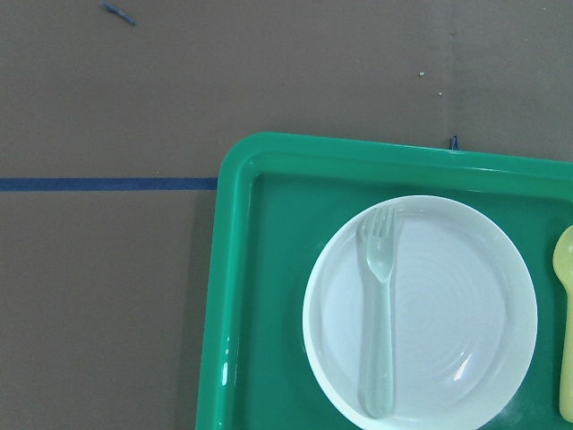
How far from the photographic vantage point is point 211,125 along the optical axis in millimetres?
333

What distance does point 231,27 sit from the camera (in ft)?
1.114

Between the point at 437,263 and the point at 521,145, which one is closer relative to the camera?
the point at 437,263

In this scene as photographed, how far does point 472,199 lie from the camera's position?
331 mm

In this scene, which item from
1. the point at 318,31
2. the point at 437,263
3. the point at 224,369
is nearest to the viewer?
the point at 224,369

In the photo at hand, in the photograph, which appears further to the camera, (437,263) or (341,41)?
(341,41)

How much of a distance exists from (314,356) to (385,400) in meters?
0.062

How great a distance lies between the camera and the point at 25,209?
1.050 ft

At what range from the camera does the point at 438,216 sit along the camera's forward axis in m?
0.316

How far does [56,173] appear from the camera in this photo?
1.060 ft

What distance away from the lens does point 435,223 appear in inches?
12.50

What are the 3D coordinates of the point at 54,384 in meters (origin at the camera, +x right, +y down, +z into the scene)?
(-0.175, 0.126, 0.313)

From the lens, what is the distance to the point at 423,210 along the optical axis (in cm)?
31.5

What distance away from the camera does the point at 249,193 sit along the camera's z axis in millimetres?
318

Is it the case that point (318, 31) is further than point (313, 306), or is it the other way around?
point (318, 31)

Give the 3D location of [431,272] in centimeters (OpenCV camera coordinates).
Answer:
(11.0, 4.2, 31.5)

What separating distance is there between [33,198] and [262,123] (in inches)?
7.36

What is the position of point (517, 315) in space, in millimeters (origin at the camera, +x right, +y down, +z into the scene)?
(173, 74, 311)

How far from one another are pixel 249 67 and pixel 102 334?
23.9 centimetres

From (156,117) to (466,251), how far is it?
0.863 feet

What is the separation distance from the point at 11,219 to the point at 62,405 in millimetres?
147

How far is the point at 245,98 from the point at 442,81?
0.541 ft

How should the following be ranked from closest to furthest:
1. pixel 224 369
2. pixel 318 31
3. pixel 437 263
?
pixel 224 369, pixel 437 263, pixel 318 31
